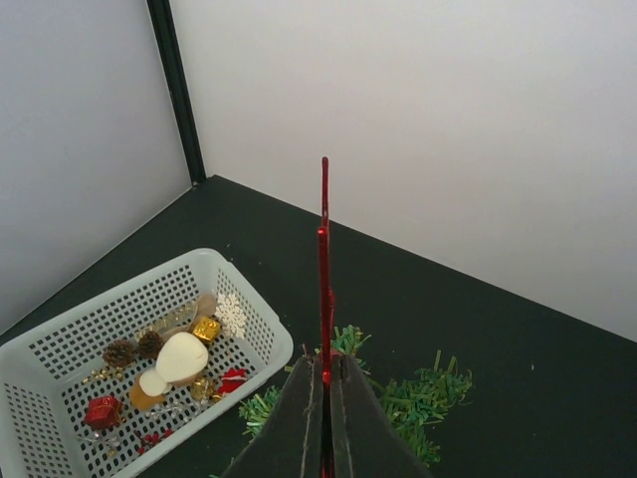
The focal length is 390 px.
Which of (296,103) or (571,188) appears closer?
(571,188)

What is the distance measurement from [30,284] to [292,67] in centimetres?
62.6

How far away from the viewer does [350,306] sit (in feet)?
2.333

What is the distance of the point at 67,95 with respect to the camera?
0.653 meters

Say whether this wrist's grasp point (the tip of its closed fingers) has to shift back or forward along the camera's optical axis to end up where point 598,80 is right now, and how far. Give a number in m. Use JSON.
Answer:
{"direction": "forward", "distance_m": 0.370}

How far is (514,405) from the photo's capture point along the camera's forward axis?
0.585 meters

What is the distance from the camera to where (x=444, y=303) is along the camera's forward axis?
0.716 m

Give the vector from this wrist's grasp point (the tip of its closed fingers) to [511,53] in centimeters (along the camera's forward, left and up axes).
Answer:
(40.0, -25.0, 27.3)

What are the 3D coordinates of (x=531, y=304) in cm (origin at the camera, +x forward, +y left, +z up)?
(71.6, -40.3, -11.8)

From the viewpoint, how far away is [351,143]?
71.7cm

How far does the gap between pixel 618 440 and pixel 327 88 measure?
0.696 meters

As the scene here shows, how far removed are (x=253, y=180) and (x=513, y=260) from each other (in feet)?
1.917

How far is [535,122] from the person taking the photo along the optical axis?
0.531 m

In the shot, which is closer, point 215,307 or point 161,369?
point 161,369

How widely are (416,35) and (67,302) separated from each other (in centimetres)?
74.4

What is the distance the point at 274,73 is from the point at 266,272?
1.223 ft

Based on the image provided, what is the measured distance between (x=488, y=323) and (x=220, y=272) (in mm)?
475

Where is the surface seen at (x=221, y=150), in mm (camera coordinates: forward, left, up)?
(929, 222, 213)

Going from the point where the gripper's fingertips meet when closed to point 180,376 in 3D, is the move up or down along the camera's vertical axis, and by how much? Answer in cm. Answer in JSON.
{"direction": "down", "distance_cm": 17.3}

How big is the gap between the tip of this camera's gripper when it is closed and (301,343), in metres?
0.581

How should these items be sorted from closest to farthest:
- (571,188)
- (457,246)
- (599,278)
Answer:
(571,188), (599,278), (457,246)

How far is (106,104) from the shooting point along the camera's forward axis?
2.366ft

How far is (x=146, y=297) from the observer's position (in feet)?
2.093

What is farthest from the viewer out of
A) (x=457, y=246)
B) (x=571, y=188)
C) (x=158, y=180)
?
(x=158, y=180)

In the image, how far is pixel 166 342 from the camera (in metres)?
0.632

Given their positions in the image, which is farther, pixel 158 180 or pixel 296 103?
pixel 158 180

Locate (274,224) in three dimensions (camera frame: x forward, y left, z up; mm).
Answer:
(863, 89, 35)
